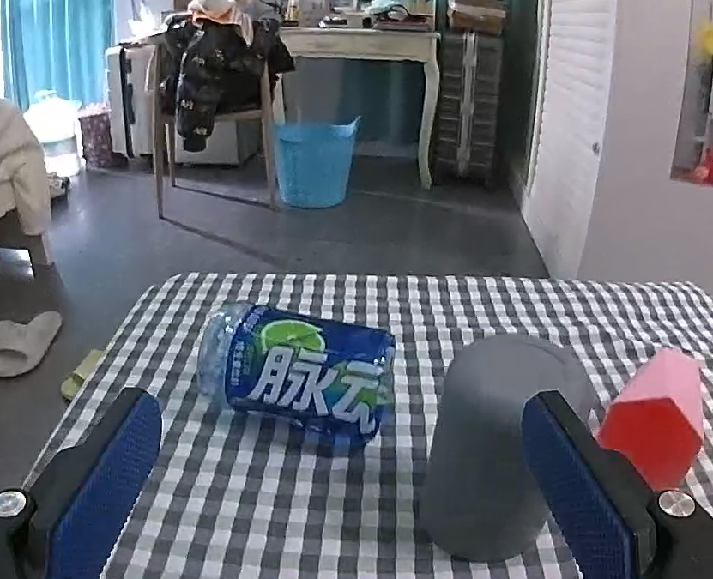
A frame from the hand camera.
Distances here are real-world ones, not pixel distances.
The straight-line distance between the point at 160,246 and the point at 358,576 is 5.6 ft.
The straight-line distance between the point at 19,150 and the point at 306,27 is 4.6 ft.
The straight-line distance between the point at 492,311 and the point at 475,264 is 4.3 ft.
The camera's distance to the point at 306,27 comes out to 7.1 ft.
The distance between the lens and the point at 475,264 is 5.7 ft.
